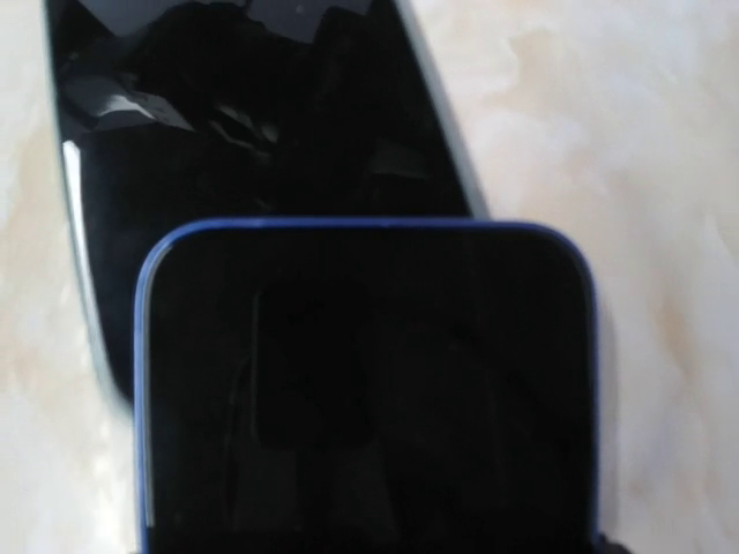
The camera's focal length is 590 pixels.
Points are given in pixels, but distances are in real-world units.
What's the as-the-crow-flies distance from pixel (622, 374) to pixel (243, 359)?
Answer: 0.070 metres
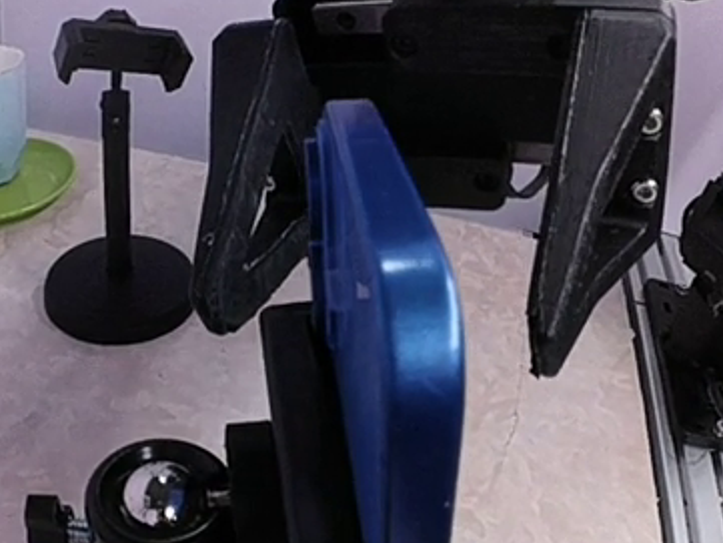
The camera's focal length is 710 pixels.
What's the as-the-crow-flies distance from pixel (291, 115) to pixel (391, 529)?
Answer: 0.120 metres
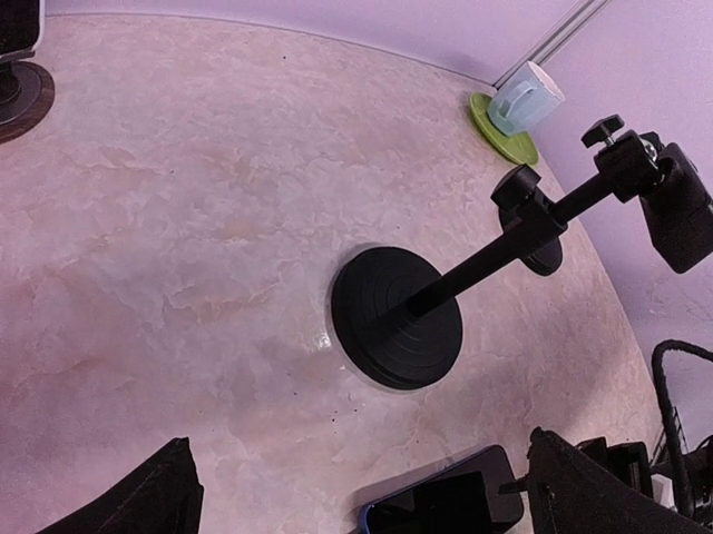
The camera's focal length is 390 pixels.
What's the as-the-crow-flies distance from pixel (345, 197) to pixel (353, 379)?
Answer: 0.153 metres
